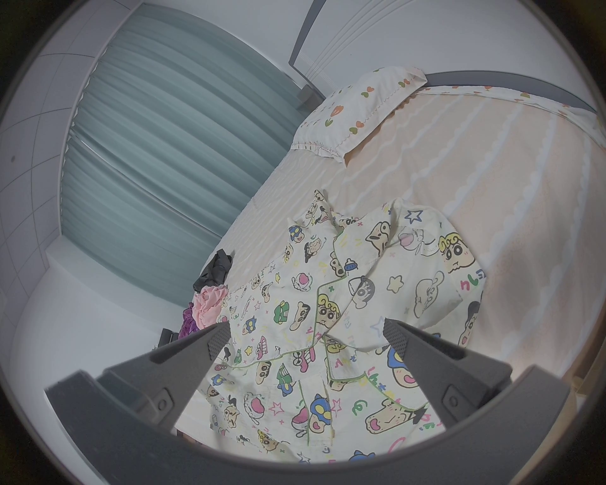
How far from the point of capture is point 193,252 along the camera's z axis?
1.734 metres

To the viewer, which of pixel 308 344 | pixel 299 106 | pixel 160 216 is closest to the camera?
pixel 308 344

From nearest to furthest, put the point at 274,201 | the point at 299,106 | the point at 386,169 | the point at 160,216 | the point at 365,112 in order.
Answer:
the point at 386,169
the point at 365,112
the point at 274,201
the point at 299,106
the point at 160,216

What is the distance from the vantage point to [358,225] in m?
0.232

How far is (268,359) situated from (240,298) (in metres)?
0.237

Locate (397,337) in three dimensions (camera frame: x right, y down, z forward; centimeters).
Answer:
(5.3, 5.3, 7.6)

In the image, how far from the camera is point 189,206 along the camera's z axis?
4.719 feet

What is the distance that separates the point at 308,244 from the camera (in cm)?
31.6

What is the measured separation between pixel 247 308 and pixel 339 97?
0.866 meters

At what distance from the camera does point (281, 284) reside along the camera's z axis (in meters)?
0.340

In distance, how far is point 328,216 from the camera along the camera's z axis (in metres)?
0.303

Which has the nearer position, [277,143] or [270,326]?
[270,326]

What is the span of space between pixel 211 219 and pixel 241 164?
0.660 m

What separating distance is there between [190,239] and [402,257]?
6.636ft

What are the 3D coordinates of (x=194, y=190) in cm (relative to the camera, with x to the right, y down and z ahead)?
(-105.9, -51.0, 136.8)

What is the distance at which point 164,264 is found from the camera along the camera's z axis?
1716 millimetres

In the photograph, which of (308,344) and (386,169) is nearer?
(308,344)

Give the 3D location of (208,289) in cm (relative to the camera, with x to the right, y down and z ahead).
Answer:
(-37.3, 18.6, 57.6)

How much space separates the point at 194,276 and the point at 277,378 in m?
2.252

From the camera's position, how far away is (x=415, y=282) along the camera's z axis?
0.502 ft

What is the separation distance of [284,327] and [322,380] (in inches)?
4.83

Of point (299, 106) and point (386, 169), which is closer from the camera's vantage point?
point (386, 169)

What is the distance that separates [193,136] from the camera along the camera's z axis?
1100 millimetres
